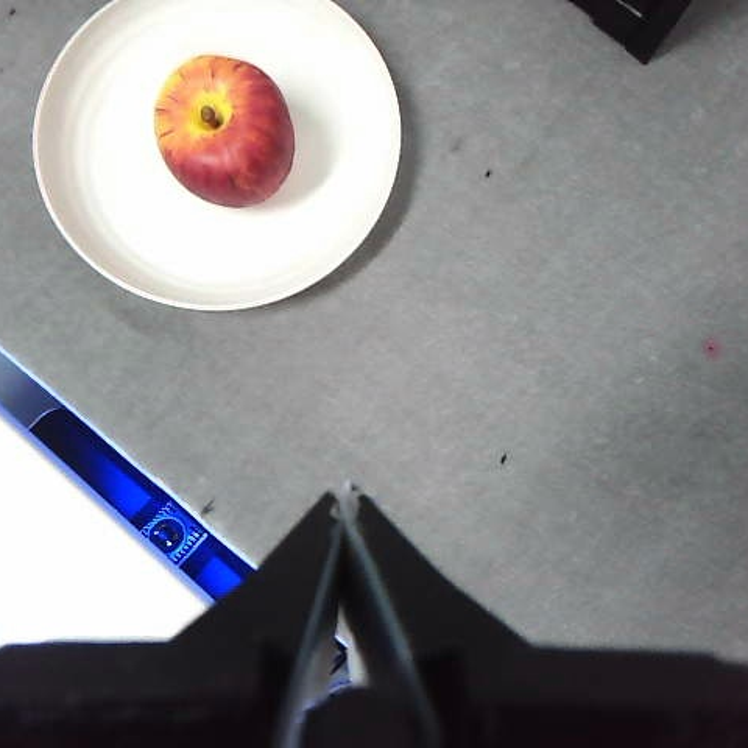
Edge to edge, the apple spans 0.069 metres.
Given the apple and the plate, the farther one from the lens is the plate.
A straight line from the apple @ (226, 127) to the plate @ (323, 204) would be 0.075 metres long.
